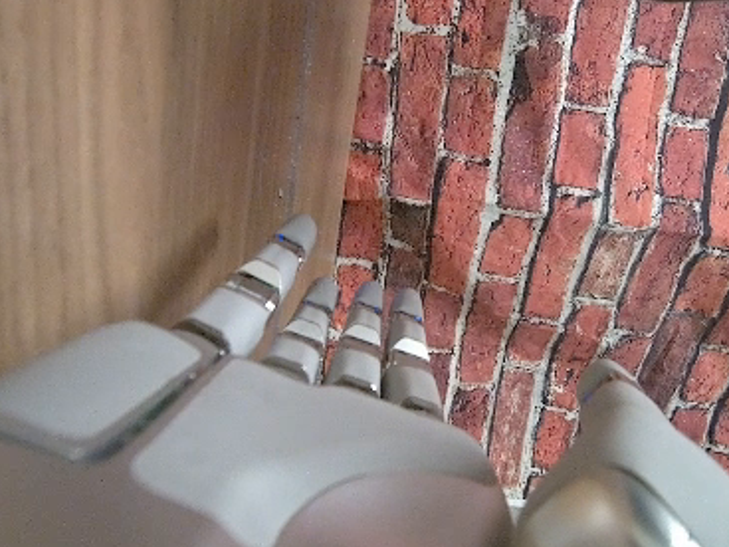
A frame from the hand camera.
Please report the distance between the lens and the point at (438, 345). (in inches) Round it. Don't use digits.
twenty-six inches
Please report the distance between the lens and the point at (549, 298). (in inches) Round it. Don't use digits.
twenty-three inches
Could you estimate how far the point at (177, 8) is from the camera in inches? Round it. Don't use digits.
six inches
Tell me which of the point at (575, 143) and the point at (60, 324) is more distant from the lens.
the point at (575, 143)
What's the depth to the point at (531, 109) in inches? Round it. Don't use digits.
twenty inches
